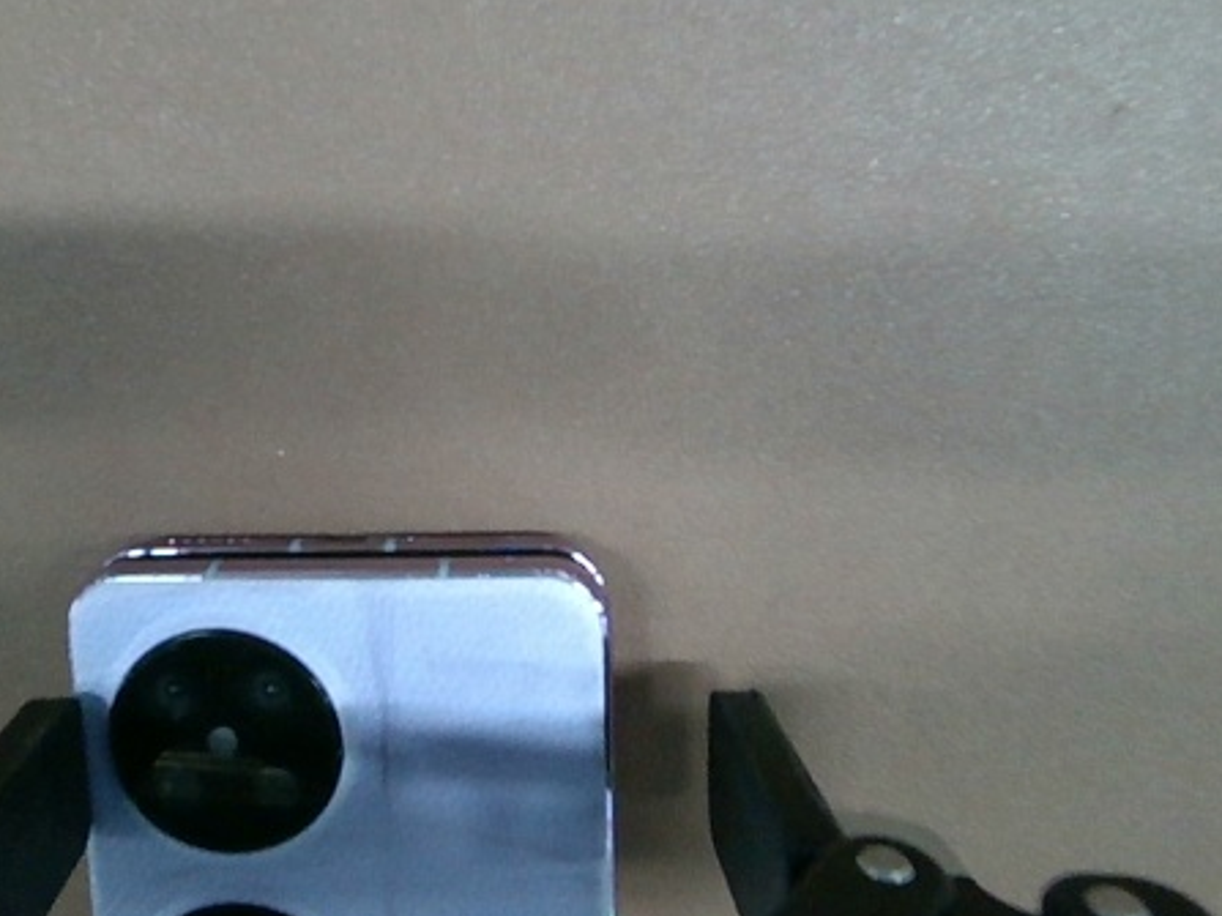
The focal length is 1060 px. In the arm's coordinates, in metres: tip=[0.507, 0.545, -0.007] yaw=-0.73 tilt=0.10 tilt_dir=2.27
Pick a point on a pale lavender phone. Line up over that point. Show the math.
Pale lavender phone: pixel (411, 717)
Going straight down, the gripper lands at: (399, 712)
Gap right in the image ≈ 0.006 m
Gap up in the image ≈ 0.011 m
Image right, in the arm's axes = (cos(yaw), sin(yaw)) = (cos(-0.73), sin(-0.73)) = (0.745, -0.667)
Image up, in the arm's axes = (-sin(yaw), cos(yaw)) = (0.667, 0.745)
Move = gap right × image right + gap up × image up = 0.006 × (0.745, -0.667) + 0.011 × (0.667, 0.745) = (0.012, 0.004) m
Target = tip + move = (0.507, 0.545) + (0.012, 0.004) = (0.519, 0.549) m
Distance to move = √(0.012² + 0.004²) = 0.013 m
Already lined up (within 0.02 m)? 0.013 < 0.02, so yes
